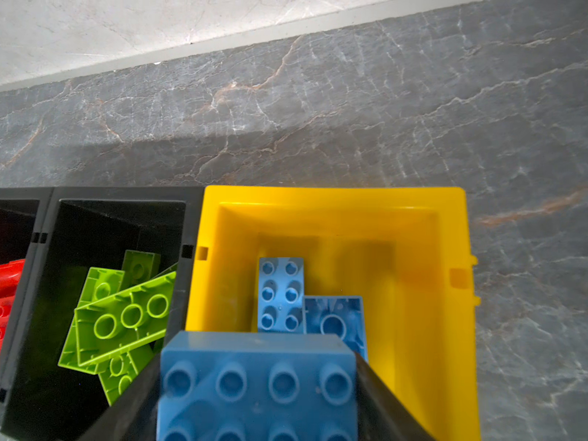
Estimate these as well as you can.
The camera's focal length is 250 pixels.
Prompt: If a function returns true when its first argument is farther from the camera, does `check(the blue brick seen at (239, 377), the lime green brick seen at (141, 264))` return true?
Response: no

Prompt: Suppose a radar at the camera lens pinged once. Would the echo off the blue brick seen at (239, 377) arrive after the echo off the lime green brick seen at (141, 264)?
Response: no

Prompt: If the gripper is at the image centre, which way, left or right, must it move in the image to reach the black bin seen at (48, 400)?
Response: left

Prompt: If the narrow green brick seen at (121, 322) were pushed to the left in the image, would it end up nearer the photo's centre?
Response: no

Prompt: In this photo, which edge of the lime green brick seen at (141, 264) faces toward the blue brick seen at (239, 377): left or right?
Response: right

